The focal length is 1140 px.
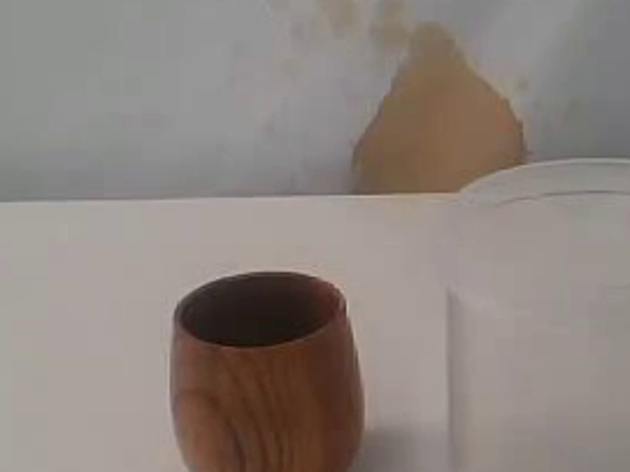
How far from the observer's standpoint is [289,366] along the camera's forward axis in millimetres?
407

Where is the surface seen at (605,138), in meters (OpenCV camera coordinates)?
(0.198, -0.066, 0.791)

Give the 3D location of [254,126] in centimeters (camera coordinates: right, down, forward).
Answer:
(-4.1, -7.5, 78.8)

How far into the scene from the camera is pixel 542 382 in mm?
317

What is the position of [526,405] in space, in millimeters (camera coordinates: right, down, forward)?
(60, 48, 324)

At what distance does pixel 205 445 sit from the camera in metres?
0.42

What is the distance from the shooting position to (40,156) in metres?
0.80

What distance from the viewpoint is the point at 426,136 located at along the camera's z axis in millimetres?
789

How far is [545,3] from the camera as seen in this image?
750 mm

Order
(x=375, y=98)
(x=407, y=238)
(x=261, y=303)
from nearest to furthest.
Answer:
(x=261, y=303)
(x=407, y=238)
(x=375, y=98)

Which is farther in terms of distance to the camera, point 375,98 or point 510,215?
point 375,98

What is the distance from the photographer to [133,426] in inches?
20.01

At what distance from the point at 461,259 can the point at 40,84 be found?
0.51 m

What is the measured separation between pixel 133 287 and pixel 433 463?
9.34 inches

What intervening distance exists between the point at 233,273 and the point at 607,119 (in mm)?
294

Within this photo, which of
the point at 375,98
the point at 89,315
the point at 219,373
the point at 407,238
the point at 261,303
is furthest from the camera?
the point at 375,98

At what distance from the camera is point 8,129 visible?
31.20 inches

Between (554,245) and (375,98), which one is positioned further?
(375,98)

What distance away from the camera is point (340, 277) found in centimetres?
64.5

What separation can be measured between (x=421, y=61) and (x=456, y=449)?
0.44 m

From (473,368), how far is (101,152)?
512 mm

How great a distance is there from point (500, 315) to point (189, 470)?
17.7 cm

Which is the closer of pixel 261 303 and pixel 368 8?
pixel 261 303
